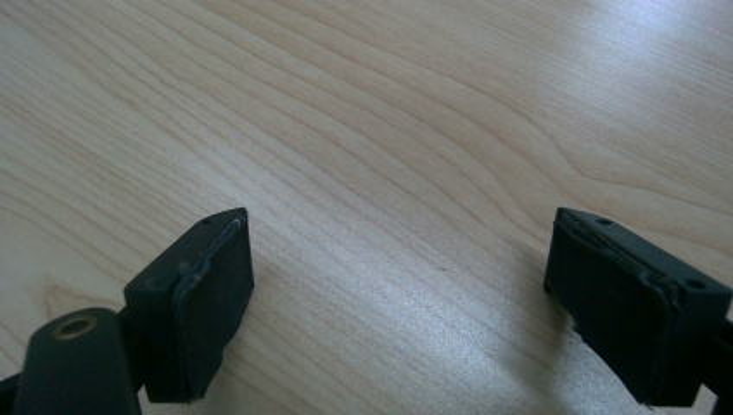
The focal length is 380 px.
[request] Do you think the surface at <569, 61> or the surface at <389, 310> is closer to the camera?
[reply] the surface at <389, 310>
[request] Does the camera see the surface at <239, 388> from a shorter distance than the surface at <201, 191>? True or false?
[reply] true
[request] In three-dimensional space, how far apart are the surface at <569, 61> and the surface at <389, 310>? Round it. Don't use digits.
[reply] twelve centimetres
[request] How much is the distance from the surface at <118, 303> to the surface at <516, 153>? Round it. Don't use digits.
[reply] thirteen centimetres
[request] Estimate how far the surface at <201, 191> lies from the surface at <220, 99> in the physical scene. Round it. Don't use digits.
[reply] four centimetres
[request] What's the depth of the surface at <118, 303> in this frame? Round it. Don't use digits.
[reply] ten centimetres
[request] Camera-to-surface at <220, 99> range? Round it. Don't use digits.
[reply] fourteen centimetres
[request] Could you estimate how far the surface at <516, 153> is from the camera? Round it. Don't use digits.
[reply] twelve centimetres
